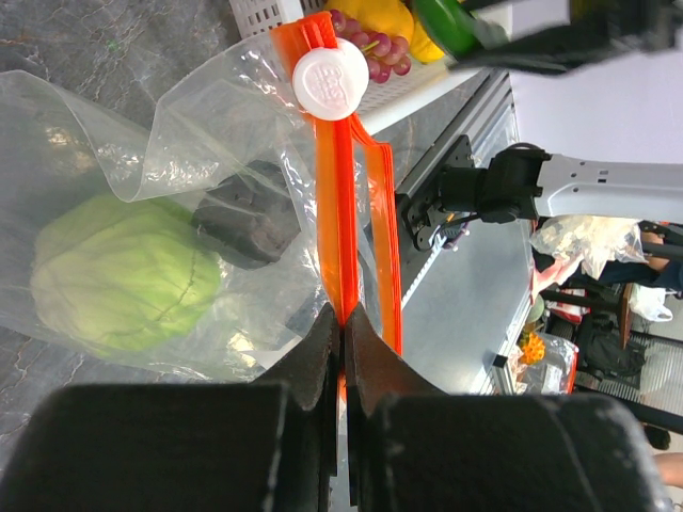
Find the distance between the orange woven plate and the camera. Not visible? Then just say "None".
None

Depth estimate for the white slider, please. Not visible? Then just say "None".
As far as I can tell, the white slider is 11.4 cm from the camera.

